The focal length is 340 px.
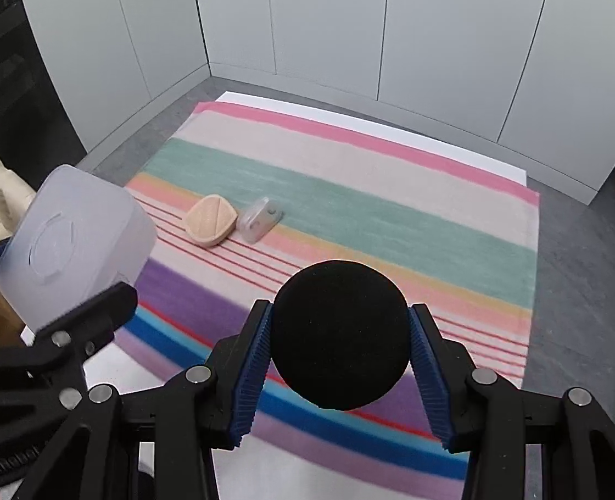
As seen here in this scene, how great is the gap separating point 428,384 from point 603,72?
108.0cm

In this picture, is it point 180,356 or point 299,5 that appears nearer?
point 180,356

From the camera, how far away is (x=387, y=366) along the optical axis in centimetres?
10.8

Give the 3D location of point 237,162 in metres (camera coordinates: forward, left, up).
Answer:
(0.461, 0.100, 0.121)

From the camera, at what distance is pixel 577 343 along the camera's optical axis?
692mm

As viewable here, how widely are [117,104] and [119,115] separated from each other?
0.054 metres

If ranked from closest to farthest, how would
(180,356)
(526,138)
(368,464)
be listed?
(368,464) < (180,356) < (526,138)

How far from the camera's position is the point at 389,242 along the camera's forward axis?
1.234ft

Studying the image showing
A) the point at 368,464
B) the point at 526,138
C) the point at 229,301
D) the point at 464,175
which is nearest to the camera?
the point at 368,464

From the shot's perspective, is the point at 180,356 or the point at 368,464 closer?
the point at 368,464

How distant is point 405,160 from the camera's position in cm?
44.6

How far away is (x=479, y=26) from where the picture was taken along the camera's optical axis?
2.395ft

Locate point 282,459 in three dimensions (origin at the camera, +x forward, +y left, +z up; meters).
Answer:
(0.259, 0.026, -0.187)

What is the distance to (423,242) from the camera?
372mm

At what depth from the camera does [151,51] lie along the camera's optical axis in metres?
1.140

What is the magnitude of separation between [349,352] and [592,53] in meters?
1.060

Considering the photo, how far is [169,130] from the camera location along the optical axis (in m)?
1.273

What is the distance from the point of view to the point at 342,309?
115 millimetres

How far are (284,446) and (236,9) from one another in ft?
4.810

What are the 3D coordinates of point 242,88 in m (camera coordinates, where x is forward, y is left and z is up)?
(1.409, 0.309, 0.733)

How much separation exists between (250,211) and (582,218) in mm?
1175

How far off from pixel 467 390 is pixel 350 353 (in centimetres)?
4.7

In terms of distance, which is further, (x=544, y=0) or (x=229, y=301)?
(x=544, y=0)
